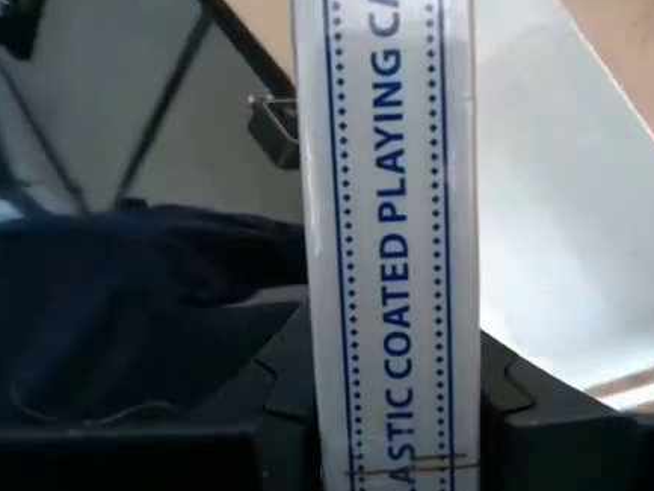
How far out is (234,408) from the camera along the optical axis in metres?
0.061

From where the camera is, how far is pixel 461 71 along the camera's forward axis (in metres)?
0.056

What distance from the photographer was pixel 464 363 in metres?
0.061

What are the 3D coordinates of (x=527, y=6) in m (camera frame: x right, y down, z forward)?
(0.114, -0.136, 0.274)

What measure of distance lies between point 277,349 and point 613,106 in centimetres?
25.4

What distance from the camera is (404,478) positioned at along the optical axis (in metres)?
0.063

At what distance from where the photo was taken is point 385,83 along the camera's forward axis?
0.057m

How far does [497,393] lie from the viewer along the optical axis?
64mm

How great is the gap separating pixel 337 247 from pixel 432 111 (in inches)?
0.77

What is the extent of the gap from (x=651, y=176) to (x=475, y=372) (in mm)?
245

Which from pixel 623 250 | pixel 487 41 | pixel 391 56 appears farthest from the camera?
pixel 487 41

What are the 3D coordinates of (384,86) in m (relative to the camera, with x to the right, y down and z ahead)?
(0.007, -0.018, 0.057)

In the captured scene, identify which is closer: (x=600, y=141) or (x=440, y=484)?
(x=440, y=484)

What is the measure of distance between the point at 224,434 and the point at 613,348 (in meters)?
0.266

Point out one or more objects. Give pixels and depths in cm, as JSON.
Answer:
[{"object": "card box", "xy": [390, 242], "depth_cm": 5.9}]

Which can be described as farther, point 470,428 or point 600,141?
point 600,141

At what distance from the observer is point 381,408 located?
6.1 centimetres

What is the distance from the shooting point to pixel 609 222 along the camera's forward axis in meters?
0.259
